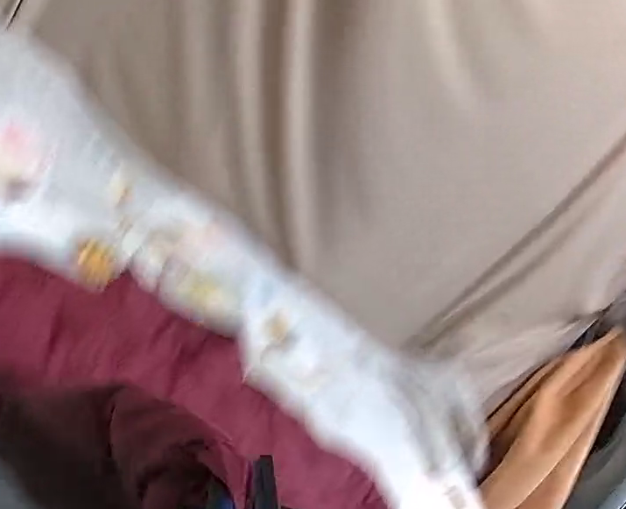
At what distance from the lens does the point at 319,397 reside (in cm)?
81.9

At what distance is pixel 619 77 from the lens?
855 millimetres

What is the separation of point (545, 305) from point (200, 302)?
78.1cm

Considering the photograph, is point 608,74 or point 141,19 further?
point 608,74

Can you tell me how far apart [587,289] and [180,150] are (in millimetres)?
918

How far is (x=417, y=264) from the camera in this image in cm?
103.3

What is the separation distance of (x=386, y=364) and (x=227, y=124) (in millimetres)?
596

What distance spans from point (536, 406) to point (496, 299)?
264 millimetres

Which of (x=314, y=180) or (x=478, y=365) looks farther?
(x=478, y=365)

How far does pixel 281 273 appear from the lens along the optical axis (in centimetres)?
97.8

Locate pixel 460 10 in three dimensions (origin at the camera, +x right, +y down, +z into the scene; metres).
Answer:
(0.225, -0.366, 0.731)

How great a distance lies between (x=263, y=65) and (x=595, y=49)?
0.577 metres

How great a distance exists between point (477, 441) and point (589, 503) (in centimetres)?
35.4

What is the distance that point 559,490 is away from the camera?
1.034 m

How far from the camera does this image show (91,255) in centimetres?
60.2

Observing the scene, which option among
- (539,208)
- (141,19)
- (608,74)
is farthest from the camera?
(539,208)

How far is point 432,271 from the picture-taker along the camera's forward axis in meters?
1.053

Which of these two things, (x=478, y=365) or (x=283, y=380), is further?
(x=478, y=365)

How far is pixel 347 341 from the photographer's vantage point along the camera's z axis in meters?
1.037

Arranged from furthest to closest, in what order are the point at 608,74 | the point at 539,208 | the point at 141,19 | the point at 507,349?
the point at 507,349 > the point at 539,208 > the point at 608,74 > the point at 141,19

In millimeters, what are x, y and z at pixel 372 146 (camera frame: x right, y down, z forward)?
(96, -172, 850)

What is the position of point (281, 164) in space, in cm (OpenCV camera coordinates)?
(-4.8, -14.4, 85.2)

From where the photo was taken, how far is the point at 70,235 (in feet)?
1.941
